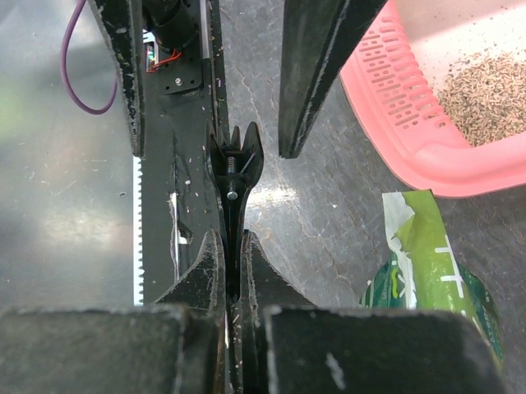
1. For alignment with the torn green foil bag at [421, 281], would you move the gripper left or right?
right
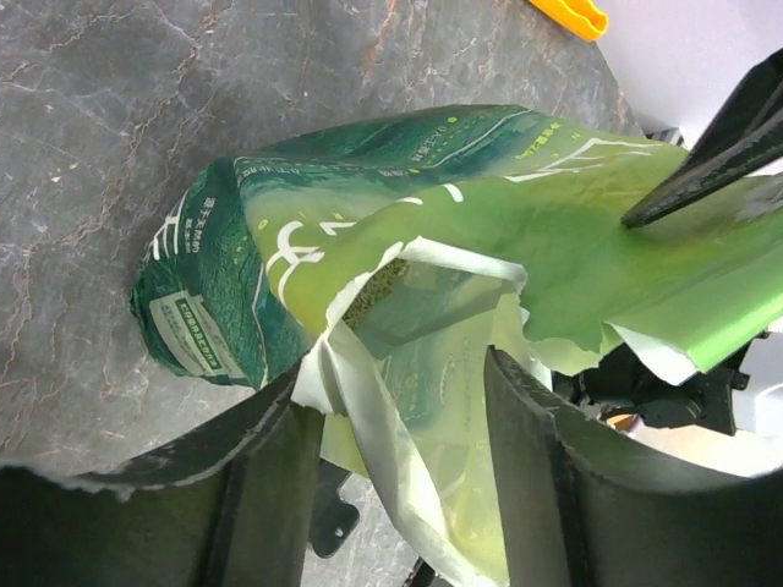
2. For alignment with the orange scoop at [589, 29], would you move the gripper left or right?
right
